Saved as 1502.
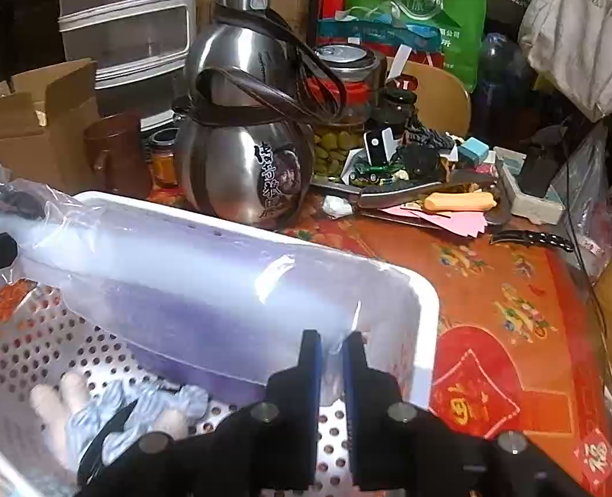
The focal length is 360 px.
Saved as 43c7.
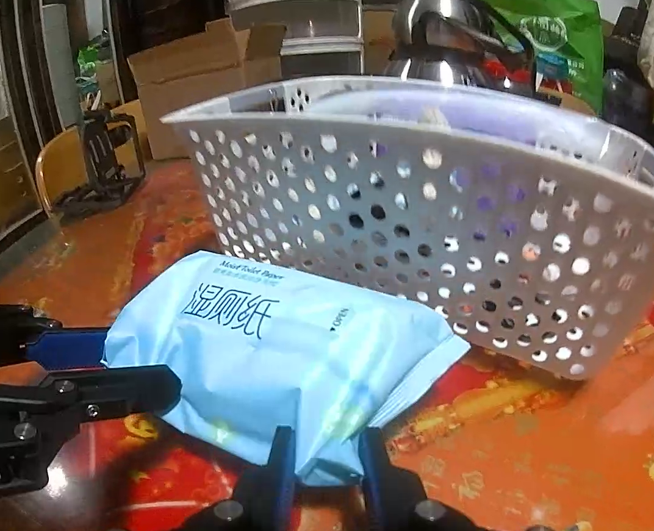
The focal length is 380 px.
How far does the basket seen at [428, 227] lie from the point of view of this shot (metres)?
Somewhere near 0.158 m.
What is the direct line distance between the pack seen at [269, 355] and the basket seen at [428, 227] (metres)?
About 0.086 m, straight-line.
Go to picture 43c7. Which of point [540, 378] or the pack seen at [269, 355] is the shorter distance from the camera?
The closer one is the pack seen at [269, 355].
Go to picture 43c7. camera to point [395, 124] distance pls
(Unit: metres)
Looks like 0.137 m.
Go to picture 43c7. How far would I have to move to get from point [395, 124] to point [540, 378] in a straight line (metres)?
~0.156 m
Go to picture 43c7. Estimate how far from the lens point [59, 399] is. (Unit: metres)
Estimated at 0.086 m.
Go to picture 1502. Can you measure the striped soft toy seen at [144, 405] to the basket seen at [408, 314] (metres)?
My estimate is 0.174 m.
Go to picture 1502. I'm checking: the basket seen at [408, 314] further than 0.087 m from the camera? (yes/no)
yes
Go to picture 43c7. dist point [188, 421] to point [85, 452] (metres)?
They're about 0.092 m apart.
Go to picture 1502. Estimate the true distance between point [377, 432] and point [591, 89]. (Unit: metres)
0.663 m
